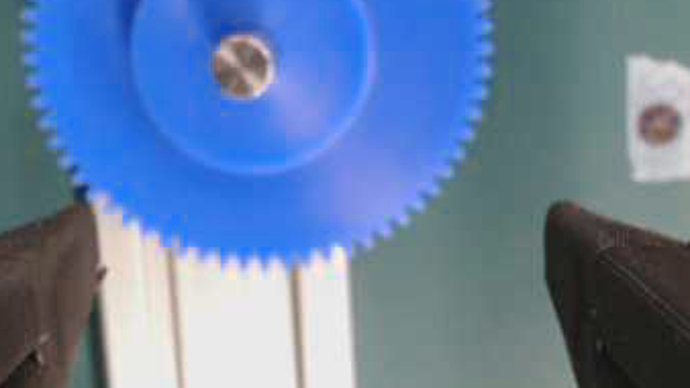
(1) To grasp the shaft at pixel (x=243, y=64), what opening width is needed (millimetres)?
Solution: 12 mm
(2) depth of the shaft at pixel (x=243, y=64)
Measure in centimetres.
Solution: 25.3 cm
